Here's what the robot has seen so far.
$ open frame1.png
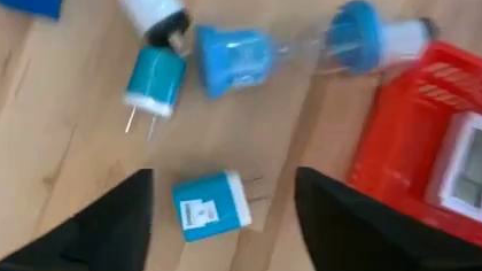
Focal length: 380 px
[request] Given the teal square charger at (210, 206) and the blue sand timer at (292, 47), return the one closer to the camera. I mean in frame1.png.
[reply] The teal square charger.
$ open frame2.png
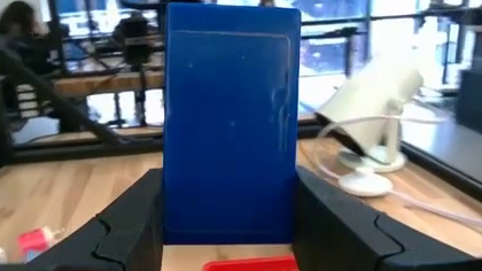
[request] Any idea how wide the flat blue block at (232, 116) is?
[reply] 3.5 cm.
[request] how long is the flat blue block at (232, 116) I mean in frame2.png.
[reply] 6.4 cm.
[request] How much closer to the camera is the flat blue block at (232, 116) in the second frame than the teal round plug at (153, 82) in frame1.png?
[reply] 10.5 cm.
